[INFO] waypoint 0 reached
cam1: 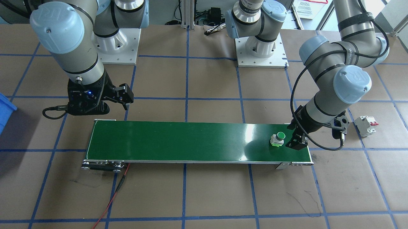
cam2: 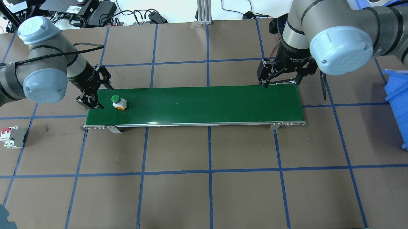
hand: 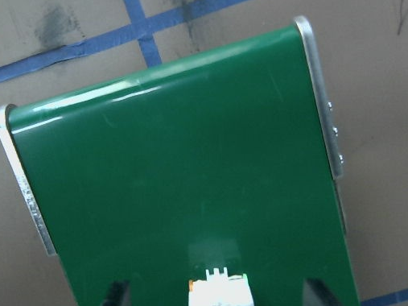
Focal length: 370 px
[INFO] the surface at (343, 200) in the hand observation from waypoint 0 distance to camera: 270 mm.
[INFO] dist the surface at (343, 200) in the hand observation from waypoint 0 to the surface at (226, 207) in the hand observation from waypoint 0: 118 mm.
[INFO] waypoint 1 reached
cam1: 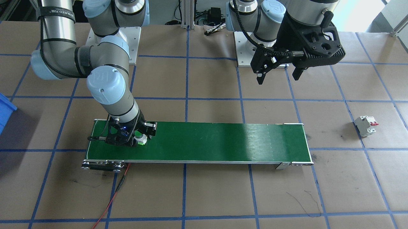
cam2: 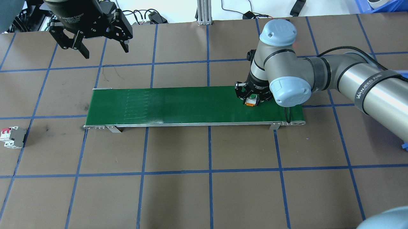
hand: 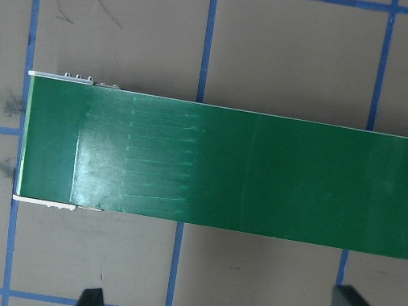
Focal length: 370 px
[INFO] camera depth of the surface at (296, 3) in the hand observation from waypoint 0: 244 mm.
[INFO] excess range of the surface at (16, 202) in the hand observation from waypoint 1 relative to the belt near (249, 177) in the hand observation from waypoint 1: 69 mm.
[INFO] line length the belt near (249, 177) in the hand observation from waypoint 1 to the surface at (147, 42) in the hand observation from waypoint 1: 232 mm.
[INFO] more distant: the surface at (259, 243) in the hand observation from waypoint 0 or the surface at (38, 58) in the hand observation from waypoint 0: The surface at (38, 58) in the hand observation from waypoint 0.
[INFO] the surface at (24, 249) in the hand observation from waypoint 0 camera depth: 268 mm.
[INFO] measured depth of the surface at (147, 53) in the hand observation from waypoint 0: 246 mm.
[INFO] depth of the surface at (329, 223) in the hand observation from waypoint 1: 461 mm.
